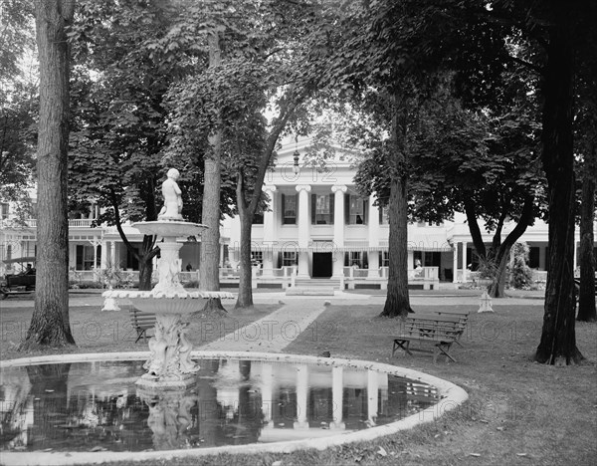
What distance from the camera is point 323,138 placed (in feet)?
89.7

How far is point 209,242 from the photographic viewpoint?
70.2 ft

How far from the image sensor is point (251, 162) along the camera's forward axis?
2616cm

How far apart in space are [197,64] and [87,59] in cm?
432

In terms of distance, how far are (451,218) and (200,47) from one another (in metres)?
23.2

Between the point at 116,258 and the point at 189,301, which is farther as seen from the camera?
the point at 116,258

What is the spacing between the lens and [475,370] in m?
11.4

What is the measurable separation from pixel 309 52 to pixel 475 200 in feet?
70.4

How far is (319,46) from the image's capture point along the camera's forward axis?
1353 centimetres

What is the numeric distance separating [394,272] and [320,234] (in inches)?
1250

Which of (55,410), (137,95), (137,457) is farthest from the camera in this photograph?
(137,95)

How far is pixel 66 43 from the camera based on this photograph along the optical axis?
13906 mm

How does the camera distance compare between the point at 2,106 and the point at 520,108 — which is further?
the point at 2,106

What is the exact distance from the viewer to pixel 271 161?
98.0 feet

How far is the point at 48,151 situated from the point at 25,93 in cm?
1942

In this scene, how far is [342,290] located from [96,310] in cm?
2075

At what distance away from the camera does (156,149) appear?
29.1 metres

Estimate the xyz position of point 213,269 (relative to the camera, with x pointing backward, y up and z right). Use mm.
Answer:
(-21359, -1233, -2888)

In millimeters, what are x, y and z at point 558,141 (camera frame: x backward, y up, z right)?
(-12328, 1784, 5097)

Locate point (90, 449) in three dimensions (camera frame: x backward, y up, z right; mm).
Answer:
(-5992, -2061, -1985)

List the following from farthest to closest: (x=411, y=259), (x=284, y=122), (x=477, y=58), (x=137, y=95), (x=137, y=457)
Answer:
1. (x=411, y=259)
2. (x=137, y=95)
3. (x=284, y=122)
4. (x=477, y=58)
5. (x=137, y=457)

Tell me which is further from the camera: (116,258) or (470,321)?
(116,258)

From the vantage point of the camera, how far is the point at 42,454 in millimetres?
5457
